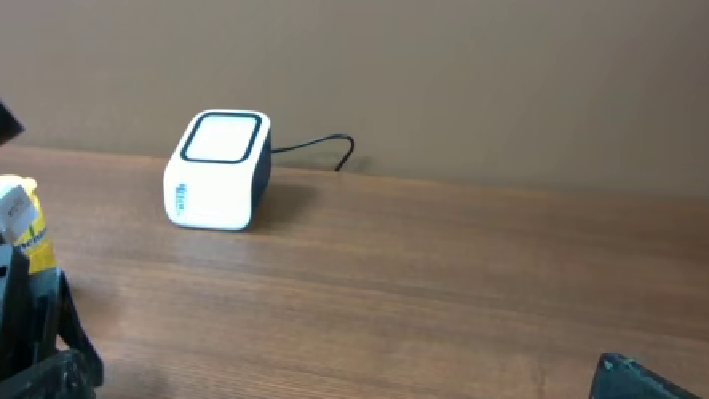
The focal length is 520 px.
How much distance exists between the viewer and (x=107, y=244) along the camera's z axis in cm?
49.1

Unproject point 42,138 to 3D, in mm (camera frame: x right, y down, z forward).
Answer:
(-448, -88, 725)

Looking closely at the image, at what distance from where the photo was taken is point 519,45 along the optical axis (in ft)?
1.854

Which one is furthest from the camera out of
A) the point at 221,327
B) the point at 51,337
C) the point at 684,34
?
the point at 684,34

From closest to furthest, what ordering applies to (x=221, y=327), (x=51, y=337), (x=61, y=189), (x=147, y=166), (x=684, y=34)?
(x=51, y=337) → (x=221, y=327) → (x=684, y=34) → (x=61, y=189) → (x=147, y=166)

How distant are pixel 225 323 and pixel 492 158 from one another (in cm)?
38.1

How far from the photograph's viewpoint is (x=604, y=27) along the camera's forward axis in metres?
0.543

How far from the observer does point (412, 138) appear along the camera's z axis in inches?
24.93

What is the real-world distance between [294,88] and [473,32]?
0.219 meters

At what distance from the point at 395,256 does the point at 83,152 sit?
47.8cm

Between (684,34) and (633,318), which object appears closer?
(633,318)

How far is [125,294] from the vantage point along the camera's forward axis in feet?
1.386

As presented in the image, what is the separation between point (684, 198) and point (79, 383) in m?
0.671

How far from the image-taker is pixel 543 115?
0.595 meters

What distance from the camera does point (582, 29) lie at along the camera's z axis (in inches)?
21.54

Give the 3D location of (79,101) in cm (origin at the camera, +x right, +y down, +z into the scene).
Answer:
(-37.5, -13.4, 68.9)

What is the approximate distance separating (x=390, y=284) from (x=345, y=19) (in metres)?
0.314

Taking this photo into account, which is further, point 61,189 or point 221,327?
point 61,189

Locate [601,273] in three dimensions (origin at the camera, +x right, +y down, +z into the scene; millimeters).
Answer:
(218, 66, 464)

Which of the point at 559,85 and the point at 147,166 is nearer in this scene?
the point at 559,85

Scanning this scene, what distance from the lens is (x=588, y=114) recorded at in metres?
0.586

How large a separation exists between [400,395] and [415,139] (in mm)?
361

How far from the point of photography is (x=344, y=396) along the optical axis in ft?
1.095
